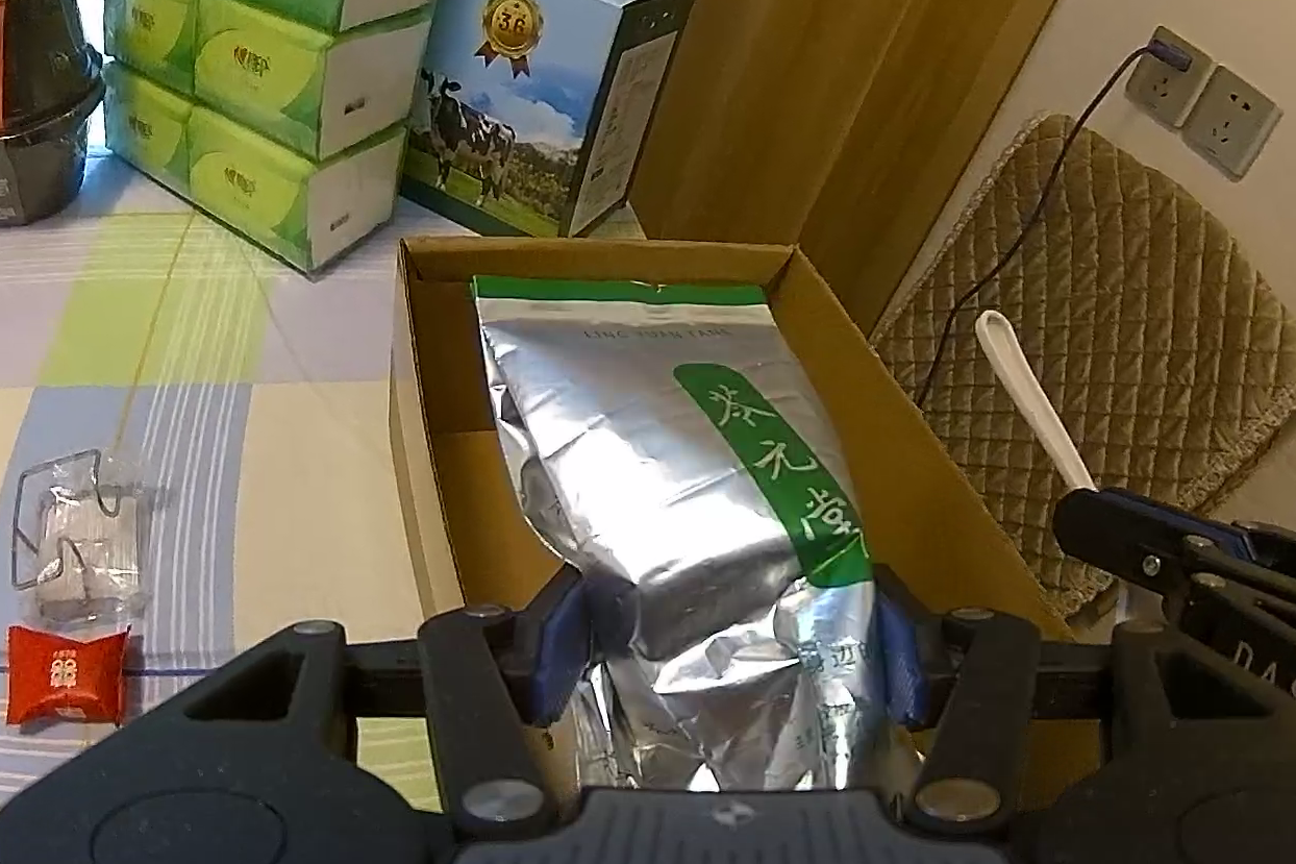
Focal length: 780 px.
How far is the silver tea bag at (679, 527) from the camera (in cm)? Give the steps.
Real span ≈ 5.5 cm
Edge pixels: (559, 555), (850, 489)
Span in pixels = √((850 - 559)² + (555 - 489)²) = 298 px
Depth = focal length · real span / span in pixels = 780 · 5.5 / 298 = 14.4 cm
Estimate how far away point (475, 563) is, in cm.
35.9
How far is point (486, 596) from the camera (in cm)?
34.8
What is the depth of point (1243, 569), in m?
0.142
